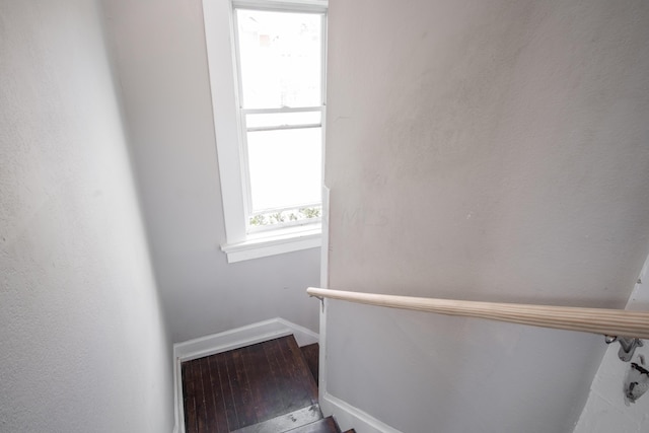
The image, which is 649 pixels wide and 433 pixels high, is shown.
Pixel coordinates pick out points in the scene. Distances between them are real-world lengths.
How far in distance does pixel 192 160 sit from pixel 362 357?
1.49m

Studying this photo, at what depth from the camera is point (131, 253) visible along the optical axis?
4.36ft

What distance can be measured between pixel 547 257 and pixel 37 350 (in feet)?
3.04

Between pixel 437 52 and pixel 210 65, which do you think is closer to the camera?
pixel 437 52

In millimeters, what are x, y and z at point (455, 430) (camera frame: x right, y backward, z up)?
(391, -950, -638)

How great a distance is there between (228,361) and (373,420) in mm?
1472

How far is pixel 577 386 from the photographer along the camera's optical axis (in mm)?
616

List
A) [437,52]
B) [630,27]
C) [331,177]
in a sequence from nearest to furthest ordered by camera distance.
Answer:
[630,27]
[437,52]
[331,177]

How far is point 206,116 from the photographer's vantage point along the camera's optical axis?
6.23ft

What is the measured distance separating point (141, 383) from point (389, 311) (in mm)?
948

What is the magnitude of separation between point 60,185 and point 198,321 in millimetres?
1939

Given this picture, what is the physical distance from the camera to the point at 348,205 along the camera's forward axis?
1.30 m

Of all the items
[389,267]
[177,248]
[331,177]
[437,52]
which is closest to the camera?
[437,52]

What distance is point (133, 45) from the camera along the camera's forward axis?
5.35 feet

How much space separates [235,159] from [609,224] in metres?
1.90

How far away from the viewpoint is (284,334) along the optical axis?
2727mm

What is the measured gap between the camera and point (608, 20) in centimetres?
47

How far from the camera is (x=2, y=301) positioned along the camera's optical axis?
0.44 meters

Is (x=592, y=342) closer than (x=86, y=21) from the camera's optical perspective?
Yes

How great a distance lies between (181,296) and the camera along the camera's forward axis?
2256 millimetres

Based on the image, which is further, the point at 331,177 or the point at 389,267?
the point at 331,177

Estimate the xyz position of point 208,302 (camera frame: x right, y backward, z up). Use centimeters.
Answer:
(-86, -236, -64)

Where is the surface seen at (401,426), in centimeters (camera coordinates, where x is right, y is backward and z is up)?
(29, -121, -80)
